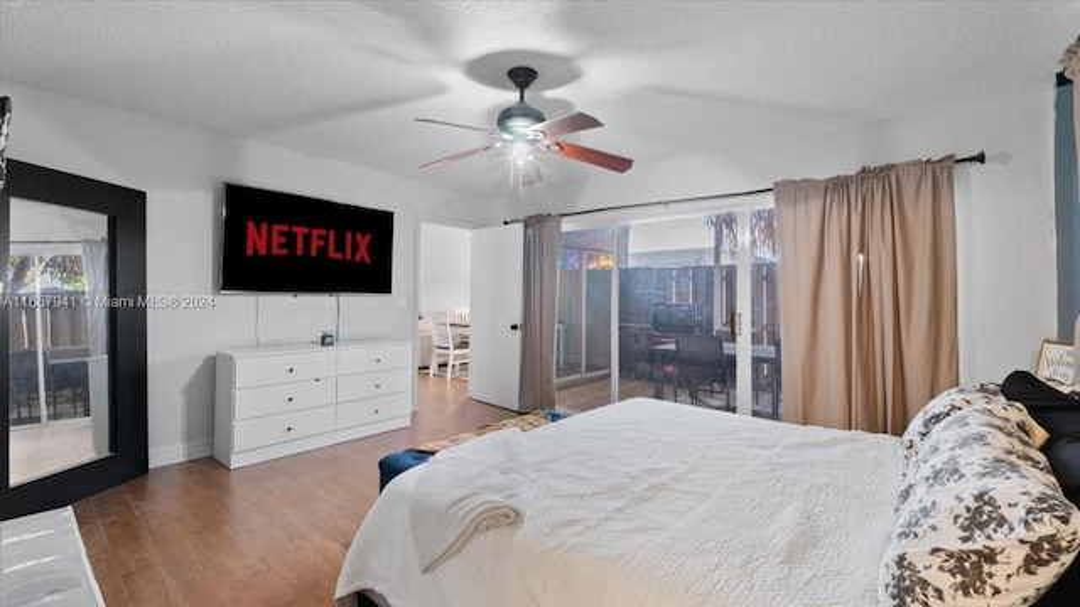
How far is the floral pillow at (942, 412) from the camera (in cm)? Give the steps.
Endpoints: (900, 452), (998, 386)
Real size ~ 38.6 cm
Size in pixels = sqrt((998 - 900)**2 + (452 - 386)**2) = 118 px
Focal length ~ 480 px
Distance from the camera = focal length * real size / size in pixels = 480 * 38.6 / 118 = 157.0 cm
